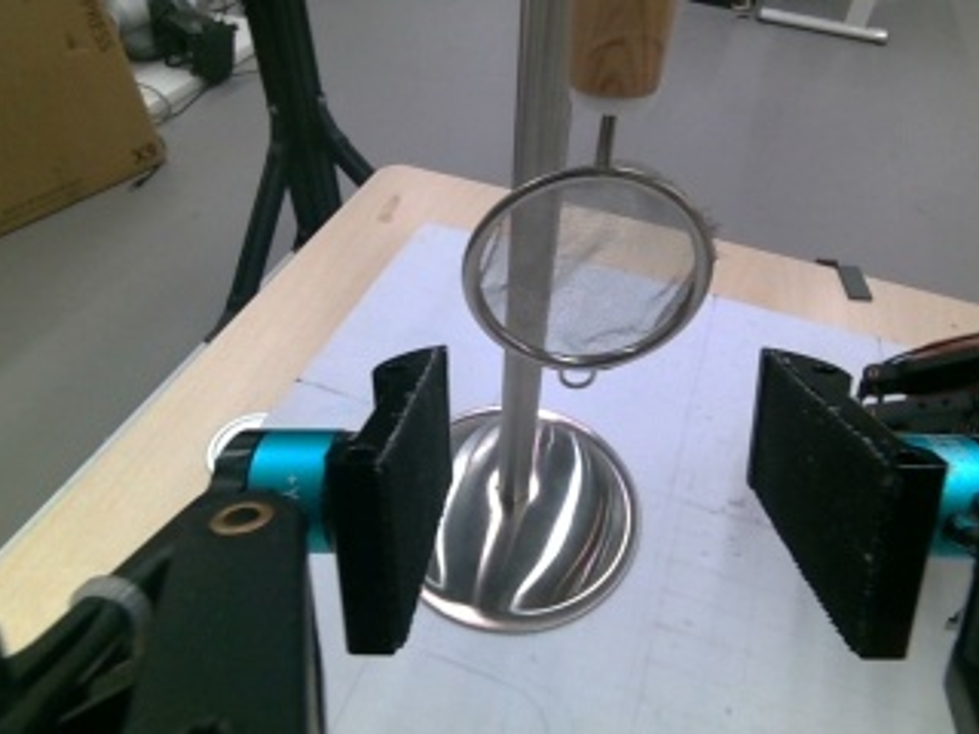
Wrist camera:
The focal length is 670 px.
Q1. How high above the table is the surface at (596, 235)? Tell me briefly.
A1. Relative to the table, the height of the surface at (596, 235) is 9.4in.

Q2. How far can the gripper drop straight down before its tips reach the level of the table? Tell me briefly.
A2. To bring its tips level with the table, the hand must descend 10.2in.

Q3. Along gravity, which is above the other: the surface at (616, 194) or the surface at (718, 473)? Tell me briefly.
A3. The one that's higher is the surface at (616, 194).

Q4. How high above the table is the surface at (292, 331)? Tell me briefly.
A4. Measured up from the table, the surface at (292, 331) is at 0.0in.

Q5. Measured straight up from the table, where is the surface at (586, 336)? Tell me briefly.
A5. Relative to the table, the height of the surface at (586, 336) is 8.2in.

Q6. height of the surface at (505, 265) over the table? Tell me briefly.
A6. The surface at (505, 265) is 9.1in above the table.

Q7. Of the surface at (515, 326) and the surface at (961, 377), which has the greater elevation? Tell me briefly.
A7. The one that's higher is the surface at (515, 326).

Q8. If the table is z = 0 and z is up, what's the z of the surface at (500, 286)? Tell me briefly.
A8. The surface at (500, 286) is 8.9in above the table.

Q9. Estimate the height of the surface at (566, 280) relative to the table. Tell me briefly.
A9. Measured up from the table, the surface at (566, 280) is at 8.9in.

